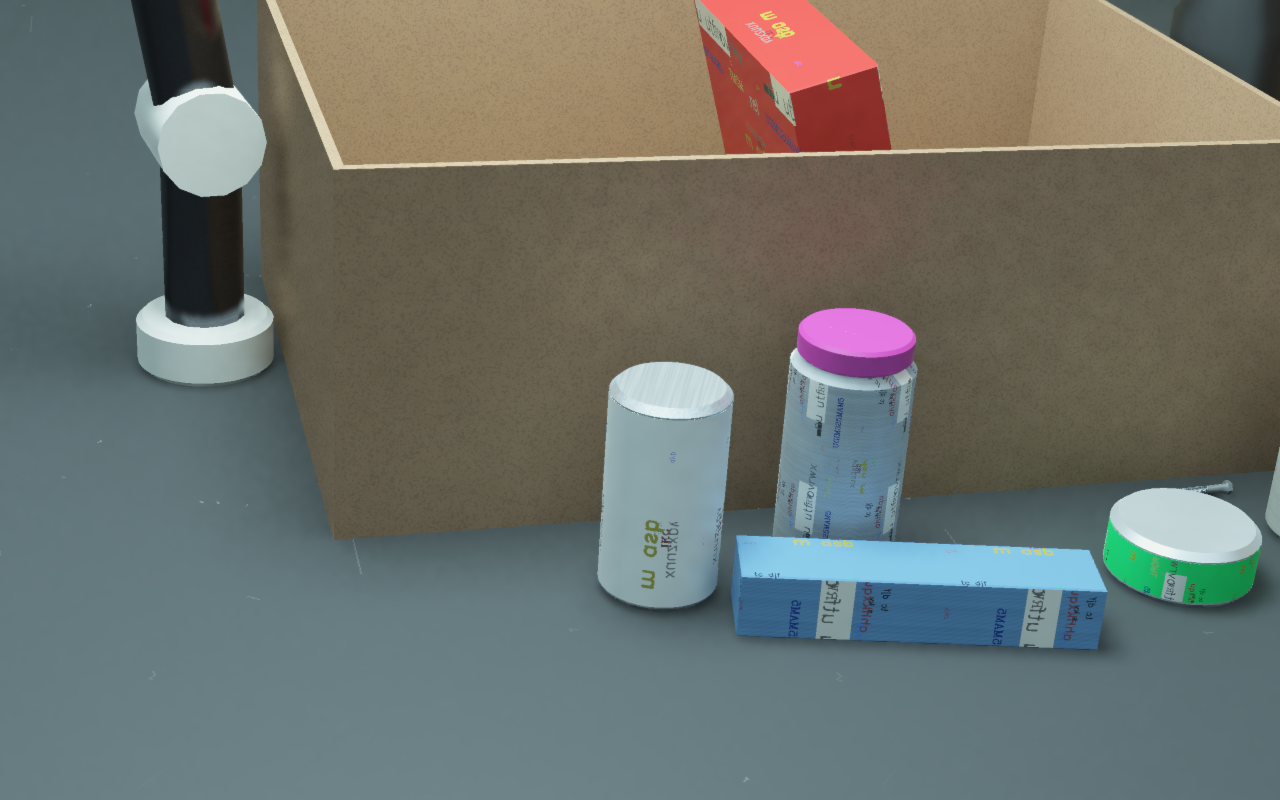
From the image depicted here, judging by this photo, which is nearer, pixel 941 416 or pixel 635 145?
pixel 941 416

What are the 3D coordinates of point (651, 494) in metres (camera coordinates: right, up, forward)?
(0.006, -0.050, 1.102)

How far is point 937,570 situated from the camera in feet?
3.673

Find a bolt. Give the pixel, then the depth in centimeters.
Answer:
(1222, 487), 130.2 centimeters

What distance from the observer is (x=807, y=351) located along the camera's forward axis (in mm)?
1128

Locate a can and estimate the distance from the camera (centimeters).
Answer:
(664, 485), 109.8 centimeters

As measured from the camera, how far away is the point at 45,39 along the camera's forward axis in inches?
80.07

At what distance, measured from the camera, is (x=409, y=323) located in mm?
1140

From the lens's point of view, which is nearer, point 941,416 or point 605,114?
point 941,416

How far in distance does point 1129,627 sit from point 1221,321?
231 millimetres

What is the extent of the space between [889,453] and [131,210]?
0.744 metres

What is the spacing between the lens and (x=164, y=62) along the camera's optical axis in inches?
50.21

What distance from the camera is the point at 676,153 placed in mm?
1569

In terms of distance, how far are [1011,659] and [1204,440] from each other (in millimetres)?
278

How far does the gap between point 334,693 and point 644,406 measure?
214mm

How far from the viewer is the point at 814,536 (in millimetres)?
1158

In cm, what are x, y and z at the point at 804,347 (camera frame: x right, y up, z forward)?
(8.8, 2.8, 113.0)

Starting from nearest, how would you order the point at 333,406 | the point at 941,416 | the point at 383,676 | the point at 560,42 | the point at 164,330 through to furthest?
the point at 383,676, the point at 333,406, the point at 941,416, the point at 164,330, the point at 560,42

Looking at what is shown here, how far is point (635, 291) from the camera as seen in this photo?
1167mm
